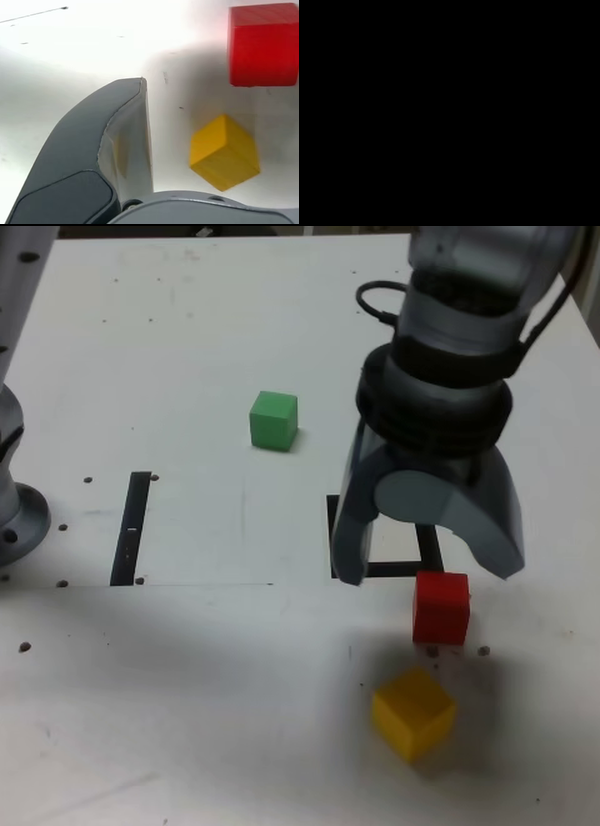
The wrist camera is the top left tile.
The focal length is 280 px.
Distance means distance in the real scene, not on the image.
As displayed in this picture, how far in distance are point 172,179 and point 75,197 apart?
0.800ft

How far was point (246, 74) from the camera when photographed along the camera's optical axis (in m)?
0.173

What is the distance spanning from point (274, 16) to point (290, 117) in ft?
0.332

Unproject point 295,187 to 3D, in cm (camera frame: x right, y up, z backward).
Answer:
(14.3, -7.4, -27.8)

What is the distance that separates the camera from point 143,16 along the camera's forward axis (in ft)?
0.668

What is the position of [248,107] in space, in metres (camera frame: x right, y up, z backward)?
(0.082, 0.004, -0.234)

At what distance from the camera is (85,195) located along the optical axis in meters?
0.070

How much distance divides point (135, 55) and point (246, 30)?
0.307 feet

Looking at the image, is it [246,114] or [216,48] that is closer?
[216,48]

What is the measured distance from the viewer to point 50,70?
0.809ft

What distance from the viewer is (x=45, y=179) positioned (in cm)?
7.5

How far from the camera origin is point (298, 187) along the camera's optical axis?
10.92 inches

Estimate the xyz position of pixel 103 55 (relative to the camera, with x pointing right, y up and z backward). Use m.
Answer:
(-0.038, 0.047, -0.229)

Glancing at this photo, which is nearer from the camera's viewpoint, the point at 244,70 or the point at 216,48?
the point at 244,70

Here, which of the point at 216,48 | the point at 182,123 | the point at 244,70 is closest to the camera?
the point at 244,70

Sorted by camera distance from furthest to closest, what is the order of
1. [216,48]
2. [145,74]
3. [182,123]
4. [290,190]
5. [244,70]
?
[290,190] → [182,123] → [145,74] → [216,48] → [244,70]

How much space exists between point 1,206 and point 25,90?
9.21 inches

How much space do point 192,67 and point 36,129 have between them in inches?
7.00

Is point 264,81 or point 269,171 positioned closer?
point 264,81

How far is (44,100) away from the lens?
0.269 meters

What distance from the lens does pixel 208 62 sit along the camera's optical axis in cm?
21.6

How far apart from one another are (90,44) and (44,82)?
0.064 metres

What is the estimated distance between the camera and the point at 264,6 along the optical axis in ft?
0.593
